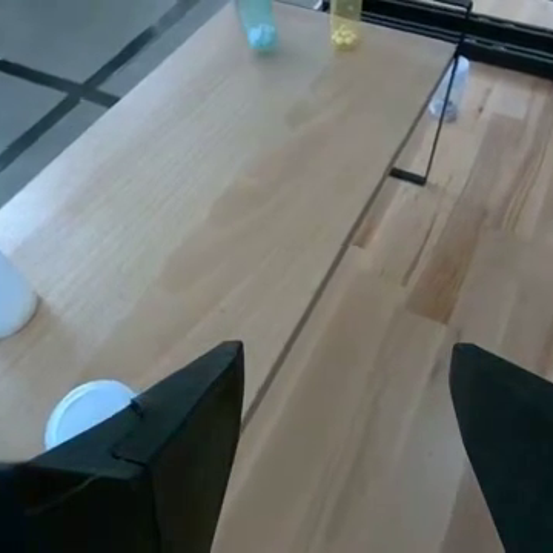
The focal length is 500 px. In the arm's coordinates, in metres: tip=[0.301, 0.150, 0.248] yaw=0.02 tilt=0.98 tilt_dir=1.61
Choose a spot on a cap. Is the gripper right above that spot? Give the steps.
Cap: pixel (99, 398)
Going straight down, the gripper lands at: (341, 547)
Gap right in the picture ≈ -0.082 m
Gap up in the picture ≈ 0.015 m
Picture right, in the arm's axes = (cos(yaw), sin(yaw)) = (cos(0.02), sin(0.02)) = (1.000, 0.020)
Picture up, in the arm's axes = (-sin(yaw), cos(yaw)) = (-0.020, 1.000)
Move = gap right * picture right + gap up * picture up = -0.082 * (1.000, 0.020) + 0.015 * (-0.020, 1.000) = (-0.082, 0.013) m
Target = tip + move = (0.301, 0.150) + (-0.082, 0.013) = (0.219, 0.163) m
Length of the move = sqrt((-0.082)^2 + 0.013^2) = 0.083 m
Lined up (within 0.02 m)? 0.083 >= 0.02, so no
